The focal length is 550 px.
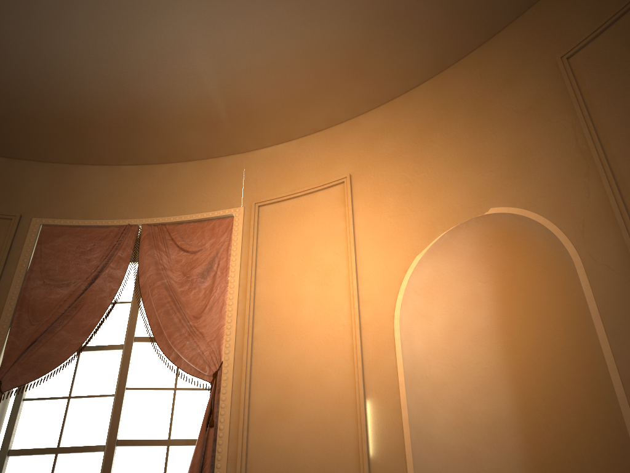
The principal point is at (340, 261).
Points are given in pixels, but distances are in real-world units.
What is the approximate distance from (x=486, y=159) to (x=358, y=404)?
4.69 ft

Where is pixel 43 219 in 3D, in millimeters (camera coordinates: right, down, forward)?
(-1993, -283, 3663)

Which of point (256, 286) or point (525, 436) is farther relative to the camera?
point (256, 286)

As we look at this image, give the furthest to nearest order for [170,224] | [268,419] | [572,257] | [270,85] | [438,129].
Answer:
[170,224], [270,85], [438,129], [268,419], [572,257]

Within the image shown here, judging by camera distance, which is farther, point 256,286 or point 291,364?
point 256,286

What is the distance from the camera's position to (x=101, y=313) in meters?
3.37

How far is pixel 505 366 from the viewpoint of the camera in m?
2.83

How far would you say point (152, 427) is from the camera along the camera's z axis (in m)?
3.11

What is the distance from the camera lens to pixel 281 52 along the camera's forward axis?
3.22 m

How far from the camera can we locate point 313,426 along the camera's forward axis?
8.99 ft

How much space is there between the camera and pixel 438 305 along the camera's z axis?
298 cm

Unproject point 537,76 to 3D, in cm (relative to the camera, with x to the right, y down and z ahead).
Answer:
(102, -96, 283)

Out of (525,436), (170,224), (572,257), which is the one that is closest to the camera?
(572,257)

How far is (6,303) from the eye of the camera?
3327mm

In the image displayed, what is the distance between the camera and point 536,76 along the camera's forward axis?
9.29 ft

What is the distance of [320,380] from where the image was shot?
2.85 meters

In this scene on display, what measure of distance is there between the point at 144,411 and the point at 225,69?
2078 mm

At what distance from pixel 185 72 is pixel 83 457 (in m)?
2.33

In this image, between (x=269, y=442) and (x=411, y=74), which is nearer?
(x=269, y=442)

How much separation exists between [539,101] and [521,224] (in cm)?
64

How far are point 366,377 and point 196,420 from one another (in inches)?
43.4

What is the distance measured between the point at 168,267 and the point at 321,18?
1787mm

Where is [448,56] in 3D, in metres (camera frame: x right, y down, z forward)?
(0.66, -1.23, 3.29)
